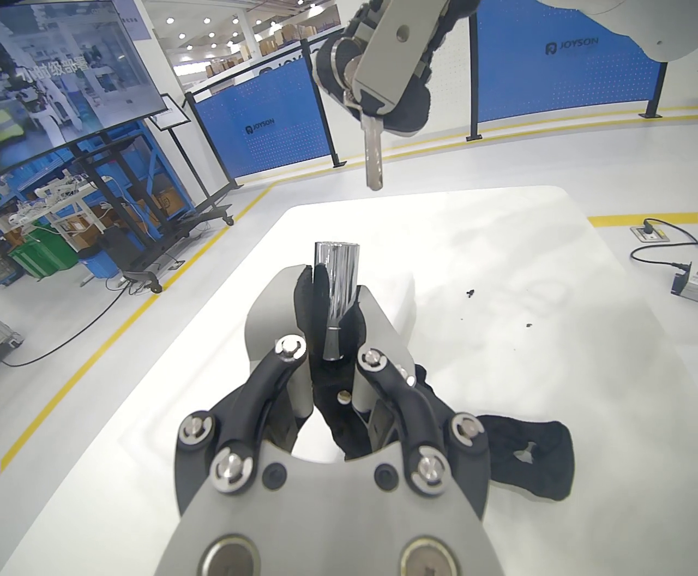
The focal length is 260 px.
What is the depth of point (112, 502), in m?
0.23
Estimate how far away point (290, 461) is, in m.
0.06
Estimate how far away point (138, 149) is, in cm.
235.1
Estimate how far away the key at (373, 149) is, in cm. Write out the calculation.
Real span ≈ 3.1 cm
Edges: (371, 117), (377, 190)
Span in the image = √((377 − 371)² + (190 − 117)²) = 73 px
Distance = focal length × real span / span in the image = 260 × 3.1 / 73 = 11.0 cm
